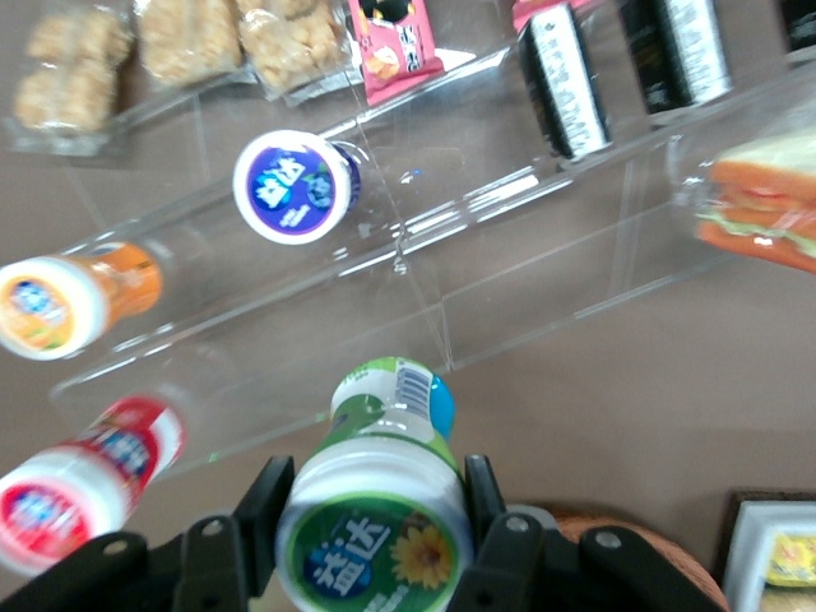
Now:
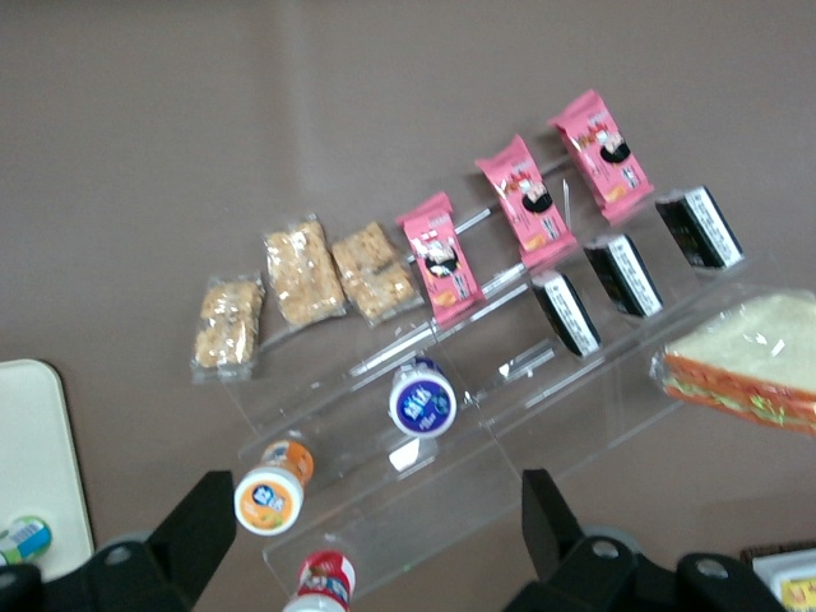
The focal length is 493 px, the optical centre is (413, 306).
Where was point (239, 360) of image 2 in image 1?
[76, 123]
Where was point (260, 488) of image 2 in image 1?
[27, 285]
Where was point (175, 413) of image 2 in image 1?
[10, 202]
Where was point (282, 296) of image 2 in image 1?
[150, 38]
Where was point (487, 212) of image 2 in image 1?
out of view
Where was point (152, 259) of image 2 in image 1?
out of view
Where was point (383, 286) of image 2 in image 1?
[293, 33]
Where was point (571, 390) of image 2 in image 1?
[555, 251]
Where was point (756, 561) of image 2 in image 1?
[749, 506]
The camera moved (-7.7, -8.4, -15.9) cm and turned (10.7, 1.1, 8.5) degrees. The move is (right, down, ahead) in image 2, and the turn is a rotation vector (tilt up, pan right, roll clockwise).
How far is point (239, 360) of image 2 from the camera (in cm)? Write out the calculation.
Match in image 1: (76, 123)
Lens distortion: small
Without the rotation = (76, 123) rotated by (-10.7, -1.1, -8.5) degrees = (60, 270)
Parallax in x = 60 - 239 = -179 px
Pixels from centre = 60 - 413 = -353 px
Depth = (focal length * move right - pixels from centre * move ahead) / parallax = (493 * (-7.7) - (-353) * (-15.9)) / (-179) = (-3796.1 - 5612.7) / (-179) = -9408.8 / (-179) = 52.6 cm
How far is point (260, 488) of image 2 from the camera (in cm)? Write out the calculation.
Match in image 1: (27, 285)
Lens distortion: small
Without the rotation = (27, 285) rotated by (-10.7, -1.1, -8.5) degrees = (11, 438)
Parallax in x = 11 - 260 = -249 px
Pixels from centre = 11 - 413 = -402 px
Depth = (focal length * move right - pixels from centre * move ahead) / parallax = (493 * (-7.7) - (-402) * (-15.9)) / (-249) = (-3796.1 - 6391.8) / (-249) = -10187.9 / (-249) = 40.9 cm
